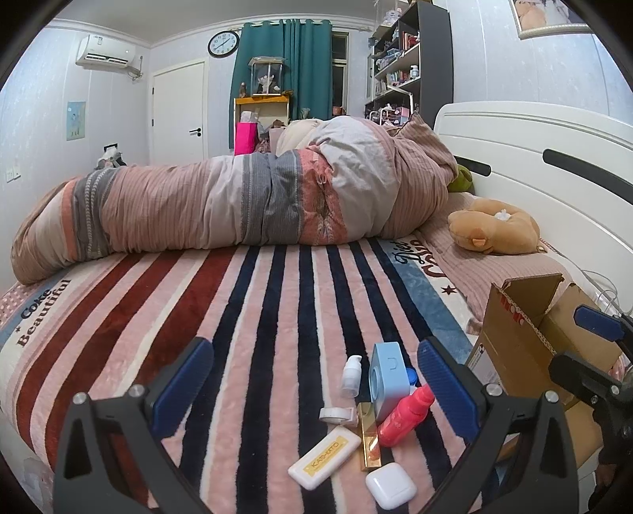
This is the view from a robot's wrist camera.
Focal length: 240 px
| sensor-to-light blue box seen at (388, 380) distance | 22.1 centimeters |
| measured distance the tan plush toy seen at (494, 231) to the red bottle seen at (404, 416) | 48.6 centimeters |
| the rolled striped duvet seen at (245, 206) to the small white pump bottle seen at (350, 375) straight line | 44.6 centimeters |
| range to the tan plush toy seen at (494, 231) | 45.5 centimeters |
| closest between the small white pump bottle seen at (350, 375) and the tape dispenser seen at (336, 414) | The tape dispenser |
| the gold stick seen at (370, 441) or point (356, 88) farther away | Point (356, 88) |
